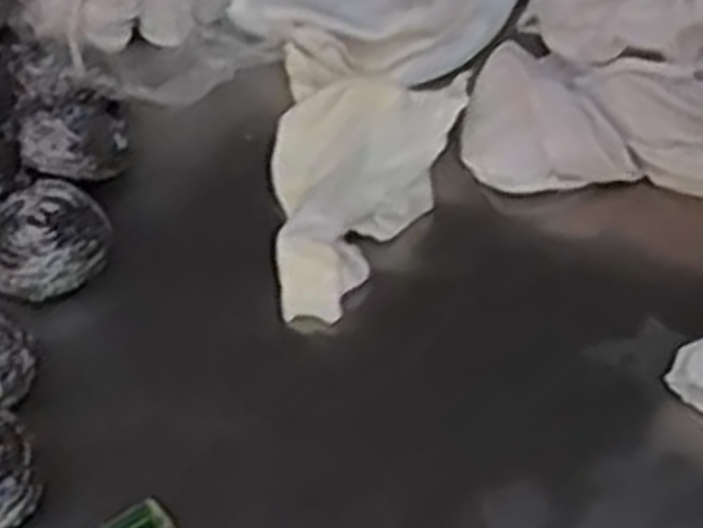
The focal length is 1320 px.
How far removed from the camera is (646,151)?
71.8 cm

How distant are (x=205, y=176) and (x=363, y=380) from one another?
19.4 cm

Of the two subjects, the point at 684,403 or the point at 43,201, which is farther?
the point at 43,201

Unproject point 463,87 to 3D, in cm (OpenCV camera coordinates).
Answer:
(6.4, -10.0, 74.8)

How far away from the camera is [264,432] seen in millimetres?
610

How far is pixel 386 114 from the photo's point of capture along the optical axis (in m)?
0.74

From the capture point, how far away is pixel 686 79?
0.72 metres

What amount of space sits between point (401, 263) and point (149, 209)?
0.511ft

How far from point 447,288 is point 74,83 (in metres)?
0.25

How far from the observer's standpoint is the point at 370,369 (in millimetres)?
651

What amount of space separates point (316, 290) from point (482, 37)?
8.97 inches

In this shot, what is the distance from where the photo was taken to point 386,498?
0.59 m

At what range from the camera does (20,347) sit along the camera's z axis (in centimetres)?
64.2

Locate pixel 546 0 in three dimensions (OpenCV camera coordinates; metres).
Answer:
(0.118, -0.158, 0.796)

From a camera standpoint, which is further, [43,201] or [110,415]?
[43,201]

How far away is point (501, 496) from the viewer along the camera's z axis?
0.59 metres

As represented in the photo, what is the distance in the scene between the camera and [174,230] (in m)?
0.74

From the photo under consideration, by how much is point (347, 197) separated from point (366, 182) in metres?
0.01

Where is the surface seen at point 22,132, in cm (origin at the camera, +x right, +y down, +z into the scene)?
(-17.8, -7.1, 72.2)

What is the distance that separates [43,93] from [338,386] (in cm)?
26.9
